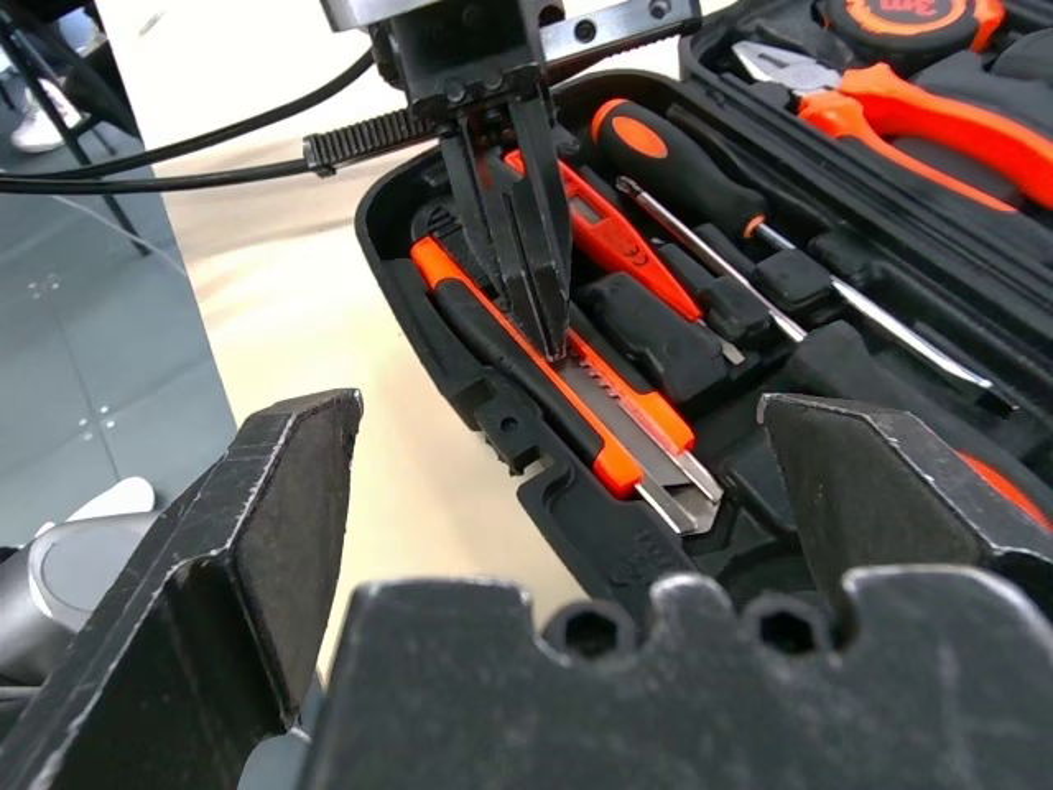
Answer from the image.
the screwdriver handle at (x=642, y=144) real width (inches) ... 1.0
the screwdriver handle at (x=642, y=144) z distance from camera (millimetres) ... 242
